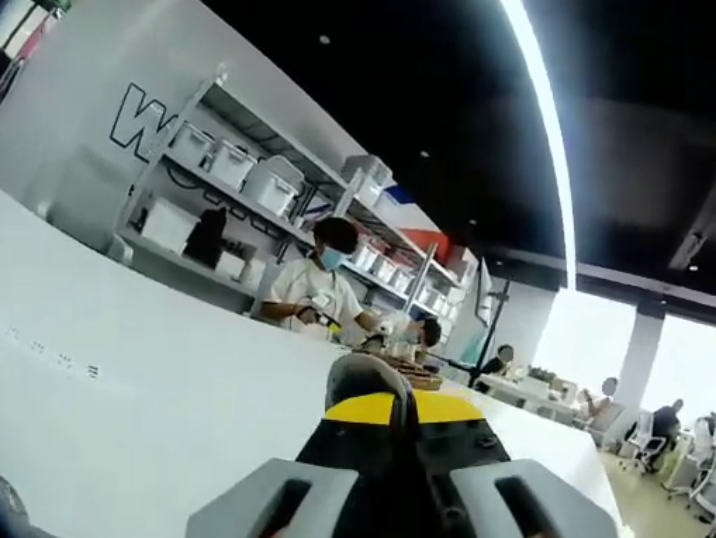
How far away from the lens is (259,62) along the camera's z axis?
2190mm

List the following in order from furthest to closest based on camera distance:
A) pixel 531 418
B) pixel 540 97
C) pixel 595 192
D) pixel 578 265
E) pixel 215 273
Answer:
1. pixel 578 265
2. pixel 595 192
3. pixel 215 273
4. pixel 540 97
5. pixel 531 418

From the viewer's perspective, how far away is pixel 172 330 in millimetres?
520

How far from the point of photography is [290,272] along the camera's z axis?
1539 mm

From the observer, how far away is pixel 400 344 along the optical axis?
2165mm

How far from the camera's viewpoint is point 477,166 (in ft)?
9.590

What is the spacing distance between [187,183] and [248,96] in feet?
3.073

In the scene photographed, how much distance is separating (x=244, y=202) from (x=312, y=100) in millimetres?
1551

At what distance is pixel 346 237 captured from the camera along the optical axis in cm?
157.8

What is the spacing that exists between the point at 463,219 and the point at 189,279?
363.0 cm

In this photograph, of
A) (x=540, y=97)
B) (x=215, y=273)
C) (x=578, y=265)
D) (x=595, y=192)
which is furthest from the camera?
(x=578, y=265)

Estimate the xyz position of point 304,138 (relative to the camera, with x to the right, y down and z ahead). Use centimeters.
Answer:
(-56.5, -128.8, 275.6)

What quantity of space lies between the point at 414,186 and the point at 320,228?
2.530 meters

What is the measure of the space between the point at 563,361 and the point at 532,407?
2833 mm

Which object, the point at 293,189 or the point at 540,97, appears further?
the point at 293,189

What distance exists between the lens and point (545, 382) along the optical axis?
2550mm

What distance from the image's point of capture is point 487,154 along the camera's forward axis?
2657mm

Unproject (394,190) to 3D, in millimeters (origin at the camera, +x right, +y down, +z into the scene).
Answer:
(473, -1037, 3844)

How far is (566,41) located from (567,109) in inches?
26.78

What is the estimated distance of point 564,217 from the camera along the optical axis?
2476mm

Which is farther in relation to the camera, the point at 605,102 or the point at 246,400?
the point at 605,102

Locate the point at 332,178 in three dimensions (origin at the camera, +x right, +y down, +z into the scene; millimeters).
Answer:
(-225, -760, 2432)

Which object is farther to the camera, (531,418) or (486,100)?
(486,100)
